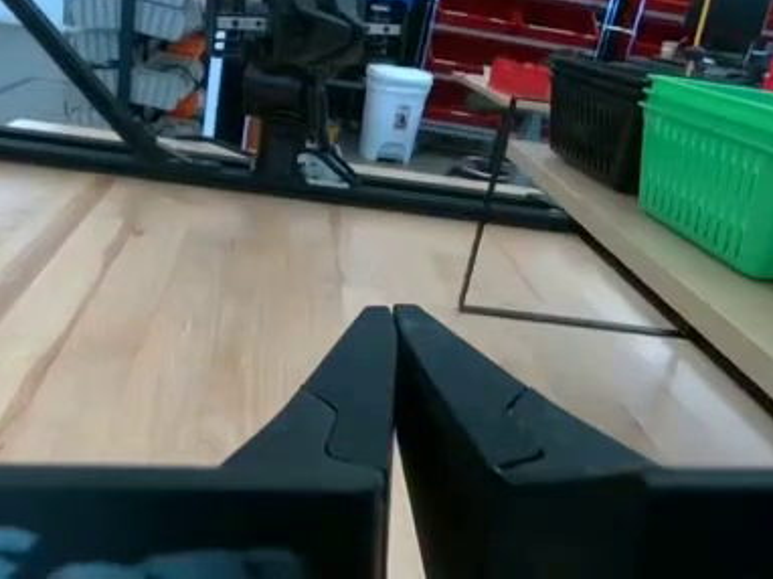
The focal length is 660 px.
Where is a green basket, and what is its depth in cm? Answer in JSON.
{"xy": [755, 154], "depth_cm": 26.6}
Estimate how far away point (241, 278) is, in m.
0.539
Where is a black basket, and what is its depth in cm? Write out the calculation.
Position in the image: (597, 90)
Edges: (587, 172), (605, 62)
Apparent size = √((605 - 587)² + (172 - 62)²) = 111 px
Physical size ≈ 6.9 cm
Depth = focal length · physical size / apparent size = 660 · 6.9 / 111 = 41.0 cm
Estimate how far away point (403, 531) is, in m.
0.311
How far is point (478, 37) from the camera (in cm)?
370.0
